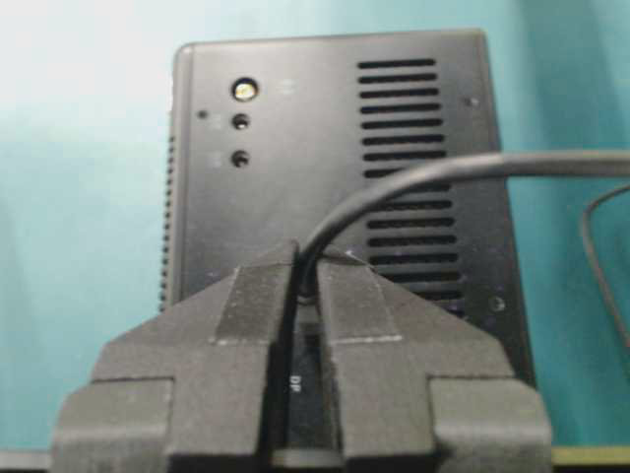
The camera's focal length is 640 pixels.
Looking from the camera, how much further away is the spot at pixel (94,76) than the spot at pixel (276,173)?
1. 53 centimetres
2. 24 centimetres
2

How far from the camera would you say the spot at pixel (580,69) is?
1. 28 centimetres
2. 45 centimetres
2

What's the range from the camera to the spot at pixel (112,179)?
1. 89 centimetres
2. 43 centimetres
2

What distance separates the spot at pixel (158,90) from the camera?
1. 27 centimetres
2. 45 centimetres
2

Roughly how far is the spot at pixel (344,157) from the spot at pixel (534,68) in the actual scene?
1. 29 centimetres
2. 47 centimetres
1

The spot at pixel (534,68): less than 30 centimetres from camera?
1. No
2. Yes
1

